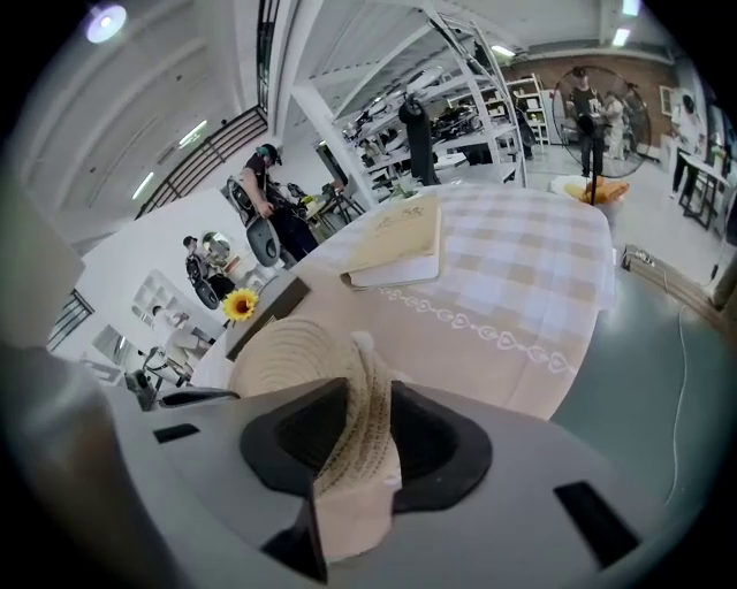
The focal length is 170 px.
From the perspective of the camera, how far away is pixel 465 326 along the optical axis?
0.562 feet

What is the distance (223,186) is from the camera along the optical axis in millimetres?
2961

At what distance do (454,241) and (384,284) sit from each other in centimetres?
14.0

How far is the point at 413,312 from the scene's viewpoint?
217 mm

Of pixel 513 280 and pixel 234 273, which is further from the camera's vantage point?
pixel 234 273

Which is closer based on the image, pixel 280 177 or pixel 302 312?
pixel 302 312

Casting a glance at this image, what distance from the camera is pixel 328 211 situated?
11.178 feet

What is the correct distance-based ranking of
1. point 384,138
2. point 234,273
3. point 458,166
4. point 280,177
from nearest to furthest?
point 458,166
point 384,138
point 234,273
point 280,177

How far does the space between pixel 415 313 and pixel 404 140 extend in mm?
2247

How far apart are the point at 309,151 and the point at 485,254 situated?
636.9 cm

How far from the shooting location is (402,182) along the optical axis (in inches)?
14.50

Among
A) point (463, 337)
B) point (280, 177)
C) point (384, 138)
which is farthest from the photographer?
point (280, 177)

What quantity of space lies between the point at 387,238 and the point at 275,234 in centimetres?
131.8

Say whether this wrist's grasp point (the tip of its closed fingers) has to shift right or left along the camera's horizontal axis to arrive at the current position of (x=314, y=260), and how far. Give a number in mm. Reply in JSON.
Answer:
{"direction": "left", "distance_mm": 167}

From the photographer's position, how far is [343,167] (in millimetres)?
2293

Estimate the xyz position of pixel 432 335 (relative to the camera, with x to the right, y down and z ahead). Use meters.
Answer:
(0.068, 0.043, 0.184)

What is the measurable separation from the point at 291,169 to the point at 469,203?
19.263 ft

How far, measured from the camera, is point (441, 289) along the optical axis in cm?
21.9

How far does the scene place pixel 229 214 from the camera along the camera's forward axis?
95.10 inches

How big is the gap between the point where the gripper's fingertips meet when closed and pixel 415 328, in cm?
11.3

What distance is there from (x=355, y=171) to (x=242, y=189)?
1790 mm

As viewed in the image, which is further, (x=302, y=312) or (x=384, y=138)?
(x=384, y=138)

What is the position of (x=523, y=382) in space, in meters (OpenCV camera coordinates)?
(0.128, 0.072, 0.110)

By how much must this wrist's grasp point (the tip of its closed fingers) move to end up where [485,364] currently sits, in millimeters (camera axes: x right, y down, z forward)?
(112, 9, 31)

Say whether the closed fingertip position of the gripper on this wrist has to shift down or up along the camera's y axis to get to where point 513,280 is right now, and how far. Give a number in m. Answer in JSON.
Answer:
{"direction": "up", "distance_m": 0.073}

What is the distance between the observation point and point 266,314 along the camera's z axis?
1.104 feet

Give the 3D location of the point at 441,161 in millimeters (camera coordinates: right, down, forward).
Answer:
(1020, -1952, 2046)
